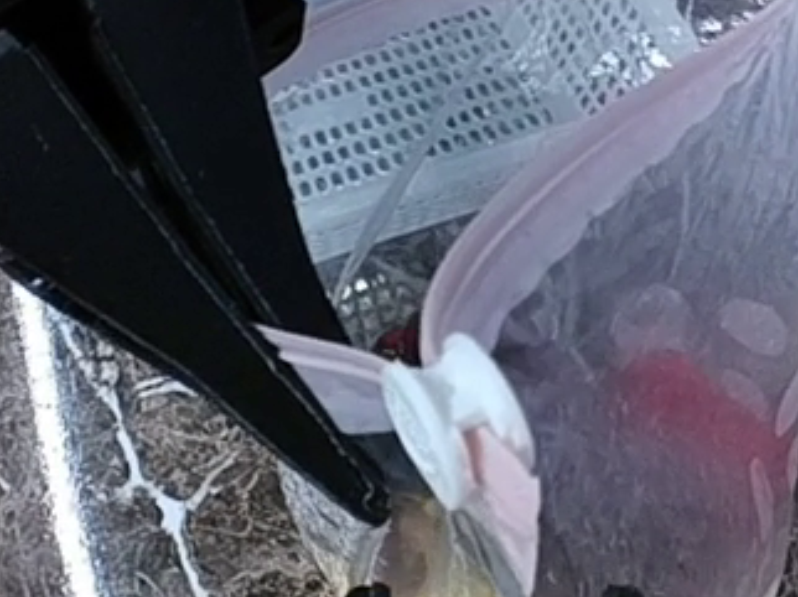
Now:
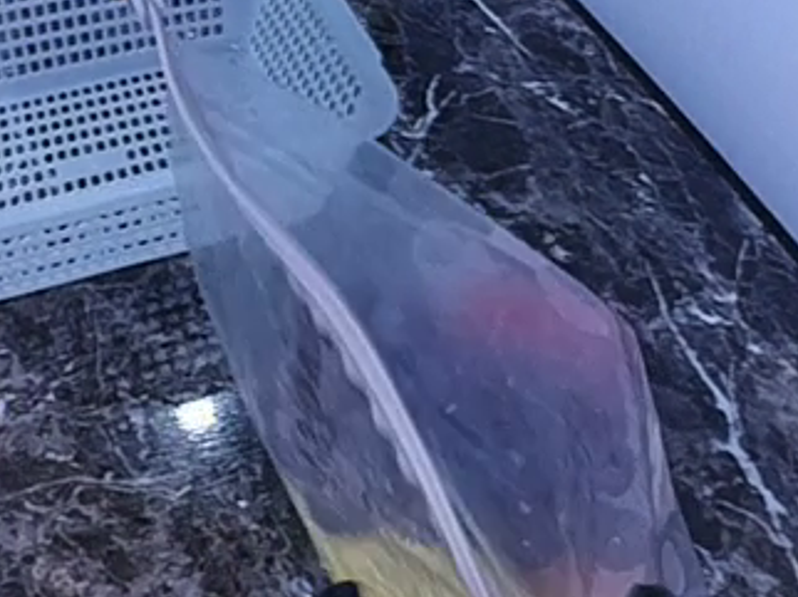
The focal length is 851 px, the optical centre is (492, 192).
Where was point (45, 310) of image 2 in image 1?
hidden
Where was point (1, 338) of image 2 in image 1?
hidden
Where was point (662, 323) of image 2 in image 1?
out of view
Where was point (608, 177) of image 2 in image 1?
out of view
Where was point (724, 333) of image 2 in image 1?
out of view
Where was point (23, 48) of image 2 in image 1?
out of view
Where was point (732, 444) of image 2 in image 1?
out of view
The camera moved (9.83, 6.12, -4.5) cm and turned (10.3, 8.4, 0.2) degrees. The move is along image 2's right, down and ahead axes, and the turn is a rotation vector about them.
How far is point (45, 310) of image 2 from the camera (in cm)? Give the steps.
Match in image 1: hidden, so can't triangulate
Estimated depth ≈ 45.0 cm
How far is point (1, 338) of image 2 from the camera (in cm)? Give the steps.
Match in image 1: hidden, so can't triangulate
Estimated depth ≈ 43.1 cm
